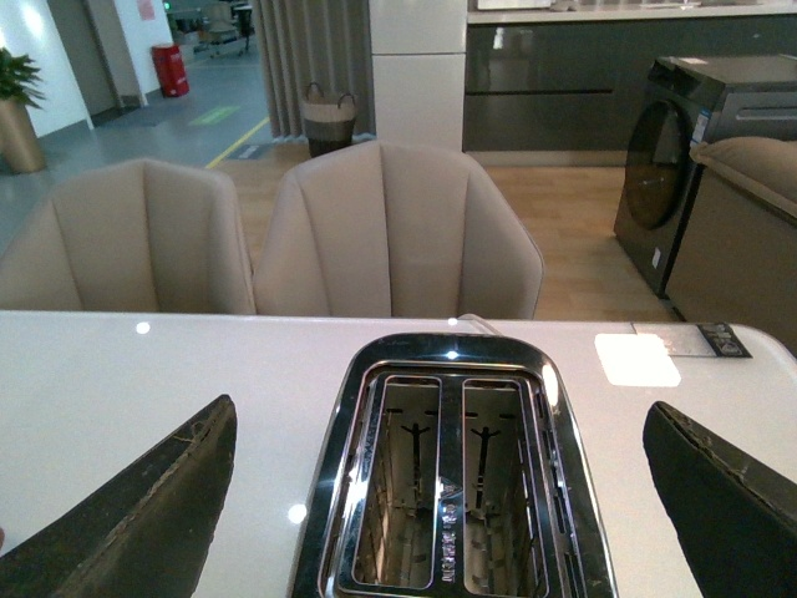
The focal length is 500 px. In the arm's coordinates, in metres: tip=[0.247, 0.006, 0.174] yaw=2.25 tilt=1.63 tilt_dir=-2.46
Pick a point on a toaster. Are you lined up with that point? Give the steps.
Toaster: at (455, 479)
Going straight down, the gripper lands: below the picture
Gap right in the picture ≈ 0.018 m
Gap up in the picture ≈ 0.121 m
Picture right, in the arm's axes = (cos(yaw), sin(yaw)) = (cos(2.25), sin(2.25)) = (-0.628, 0.778)
Picture up, in the arm's axes = (-sin(yaw), cos(yaw)) = (-0.778, -0.628)
Move = gap right × picture right + gap up × picture up = 0.018 × (-0.628, 0.778) + 0.121 × (-0.778, -0.628) = (-0.105, -0.062) m
Target = tip + move = (0.247, 0.006) + (-0.105, -0.062) = (0.142, -0.056) m
Length of the move = √((-0.105)² + (-0.062)²) = 0.122 m
Lined up (within 0.02 m)? 0.122 ≥ 0.02, so no
